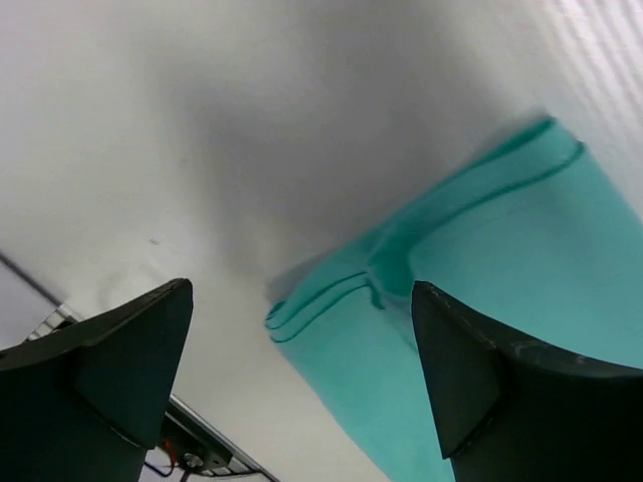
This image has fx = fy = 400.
Measured left/right from the fingertips, the fabric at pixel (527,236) sits 3.8 in to the right.
The fabric has a depth from the camera of 6.6 in.
